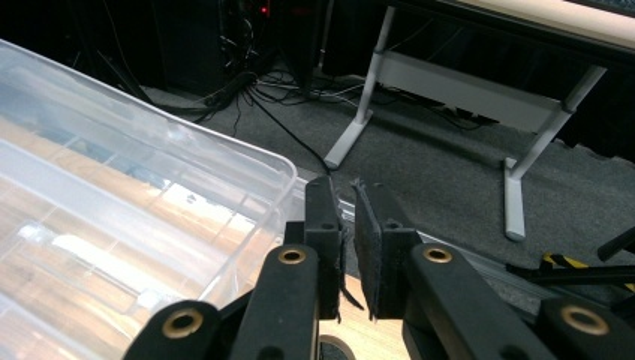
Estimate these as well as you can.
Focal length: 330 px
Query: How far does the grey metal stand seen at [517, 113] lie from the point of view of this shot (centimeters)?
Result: 129.6 cm.
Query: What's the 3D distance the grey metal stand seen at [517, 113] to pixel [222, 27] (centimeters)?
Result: 125.0 cm.
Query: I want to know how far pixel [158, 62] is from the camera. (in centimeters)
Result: 141.2 cm.
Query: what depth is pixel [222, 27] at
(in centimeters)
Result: 134.5 cm.
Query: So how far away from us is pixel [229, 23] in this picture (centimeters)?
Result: 143.5 cm.
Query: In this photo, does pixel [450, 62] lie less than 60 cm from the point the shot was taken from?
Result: Nope.
